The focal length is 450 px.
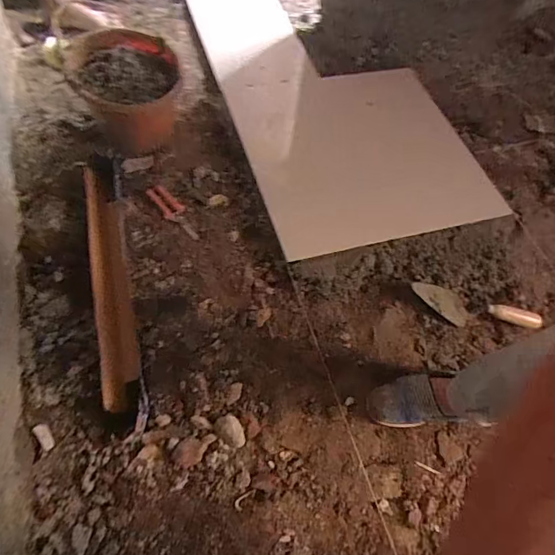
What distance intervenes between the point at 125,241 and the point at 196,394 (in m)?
0.429

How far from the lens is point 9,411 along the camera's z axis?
0.716m

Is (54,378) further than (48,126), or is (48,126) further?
(48,126)

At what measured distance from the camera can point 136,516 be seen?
0.766 metres

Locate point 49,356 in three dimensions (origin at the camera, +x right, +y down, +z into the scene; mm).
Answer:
(-456, 158, 891)

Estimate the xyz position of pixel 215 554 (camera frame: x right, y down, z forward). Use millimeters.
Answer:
(-104, 461, 745)

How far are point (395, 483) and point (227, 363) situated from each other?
38.7 centimetres

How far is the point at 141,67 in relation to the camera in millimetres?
1093

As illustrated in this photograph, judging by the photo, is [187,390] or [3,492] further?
[187,390]

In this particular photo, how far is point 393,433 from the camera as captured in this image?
2.809 feet

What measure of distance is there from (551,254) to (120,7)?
1.633 metres

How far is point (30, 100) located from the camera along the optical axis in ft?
4.384

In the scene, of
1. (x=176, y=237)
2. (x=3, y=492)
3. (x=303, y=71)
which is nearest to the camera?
(x=3, y=492)

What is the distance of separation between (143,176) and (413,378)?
0.838 m

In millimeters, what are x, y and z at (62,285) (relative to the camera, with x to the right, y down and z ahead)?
(-485, 19, 1007)

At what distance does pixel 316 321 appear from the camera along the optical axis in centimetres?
97.2

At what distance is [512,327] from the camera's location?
979mm

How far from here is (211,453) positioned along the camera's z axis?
2.716 ft

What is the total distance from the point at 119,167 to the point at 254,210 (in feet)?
1.311

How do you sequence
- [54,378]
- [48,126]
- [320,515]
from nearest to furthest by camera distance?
1. [320,515]
2. [54,378]
3. [48,126]

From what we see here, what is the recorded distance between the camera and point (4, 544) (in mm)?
586

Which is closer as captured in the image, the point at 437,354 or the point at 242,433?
the point at 242,433

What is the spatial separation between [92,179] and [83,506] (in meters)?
0.788
